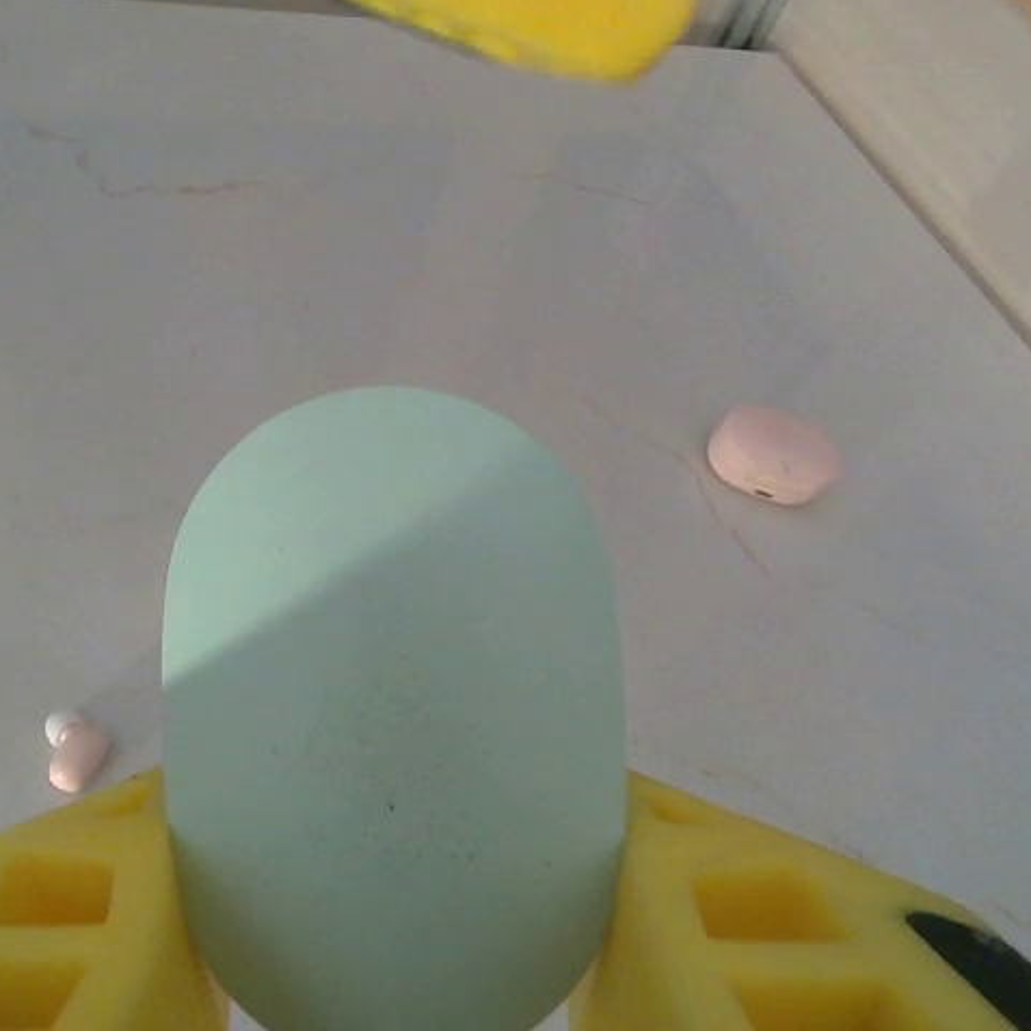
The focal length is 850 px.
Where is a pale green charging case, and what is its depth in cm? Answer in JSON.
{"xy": [392, 710], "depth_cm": 7.1}
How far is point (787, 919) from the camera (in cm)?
6.6
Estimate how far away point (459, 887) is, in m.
0.070
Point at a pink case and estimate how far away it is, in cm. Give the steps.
Position in the image: (774, 452)
Opposite edges: (711, 432), (836, 479)
Size in pixels = √((836 - 711)² + (479 - 432)²) = 134 px
Actual size ≈ 6.1 cm
Distance from the camera = focal length · actual size / size in pixels = 850 · 6.1 / 134 = 38.7 cm
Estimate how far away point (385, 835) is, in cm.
7.0
